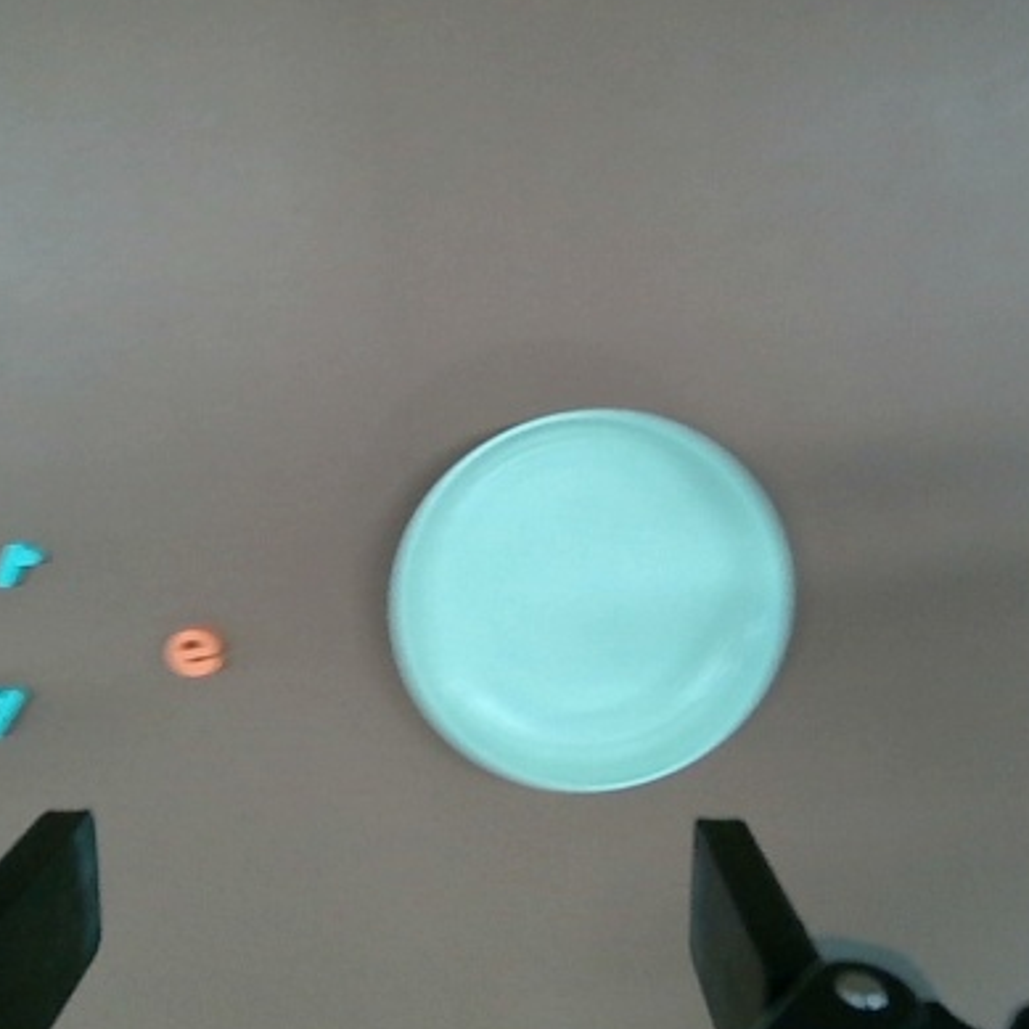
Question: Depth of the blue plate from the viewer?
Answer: About 534 millimetres.

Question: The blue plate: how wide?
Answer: Just about 200 millimetres.

